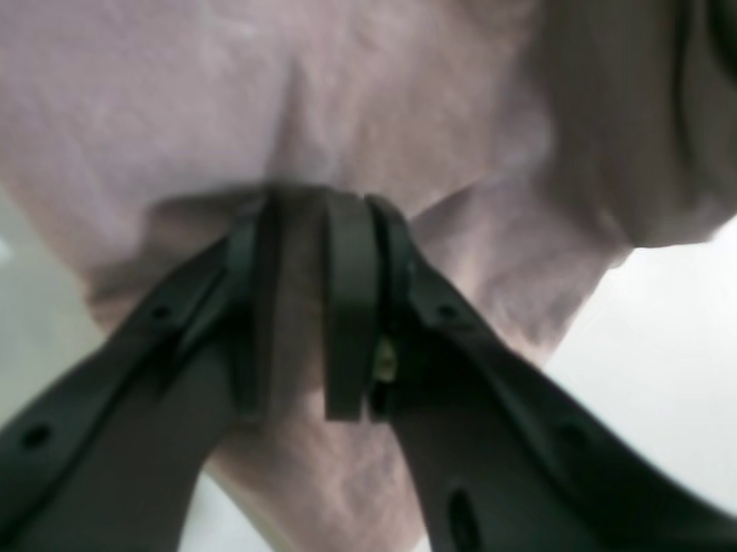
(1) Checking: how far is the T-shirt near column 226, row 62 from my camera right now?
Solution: About 10.8 centimetres
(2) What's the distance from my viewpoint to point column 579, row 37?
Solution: About 16.9 centimetres
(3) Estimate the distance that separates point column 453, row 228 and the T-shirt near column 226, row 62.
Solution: About 7.3 centimetres
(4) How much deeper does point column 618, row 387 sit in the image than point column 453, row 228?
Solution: About 6.4 centimetres
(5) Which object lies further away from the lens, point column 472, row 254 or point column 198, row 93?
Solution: Point column 472, row 254
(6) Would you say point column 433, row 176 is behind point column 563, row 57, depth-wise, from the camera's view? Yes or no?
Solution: No
